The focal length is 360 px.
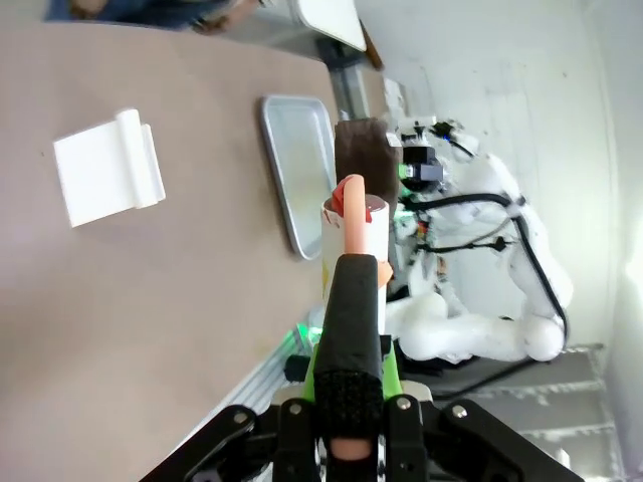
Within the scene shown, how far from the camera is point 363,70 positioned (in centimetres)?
190.4

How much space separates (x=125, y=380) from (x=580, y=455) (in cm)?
337.9

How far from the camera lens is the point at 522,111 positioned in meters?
2.865

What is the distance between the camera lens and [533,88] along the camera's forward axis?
8.977ft

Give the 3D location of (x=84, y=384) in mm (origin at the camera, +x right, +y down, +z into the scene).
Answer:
(-276, 161, 342)

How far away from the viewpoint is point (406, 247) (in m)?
2.257

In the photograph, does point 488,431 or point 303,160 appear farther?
point 303,160

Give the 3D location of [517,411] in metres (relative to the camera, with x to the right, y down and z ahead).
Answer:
(1.876, 1.576, 2.893)

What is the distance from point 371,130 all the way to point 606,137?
3.308 metres

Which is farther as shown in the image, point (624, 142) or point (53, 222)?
point (624, 142)

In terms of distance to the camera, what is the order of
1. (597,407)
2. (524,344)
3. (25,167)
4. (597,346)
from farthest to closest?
(597,346)
(597,407)
(524,344)
(25,167)

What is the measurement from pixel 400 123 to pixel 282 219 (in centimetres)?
177.9

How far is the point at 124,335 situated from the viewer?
0.403 m

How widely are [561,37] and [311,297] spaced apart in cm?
338.0

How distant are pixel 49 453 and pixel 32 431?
35 millimetres

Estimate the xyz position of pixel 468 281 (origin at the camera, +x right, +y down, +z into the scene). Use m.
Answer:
(1.472, 0.354, 3.444)

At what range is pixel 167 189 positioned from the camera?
19.19 inches

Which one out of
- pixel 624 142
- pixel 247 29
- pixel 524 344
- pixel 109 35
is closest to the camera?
pixel 109 35

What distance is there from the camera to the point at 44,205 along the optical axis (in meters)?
0.319

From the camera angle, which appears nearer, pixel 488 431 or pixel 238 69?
pixel 488 431

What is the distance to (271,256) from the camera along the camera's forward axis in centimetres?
70.8

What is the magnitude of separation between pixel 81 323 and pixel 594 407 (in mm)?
3904

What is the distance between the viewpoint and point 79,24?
33.6 centimetres
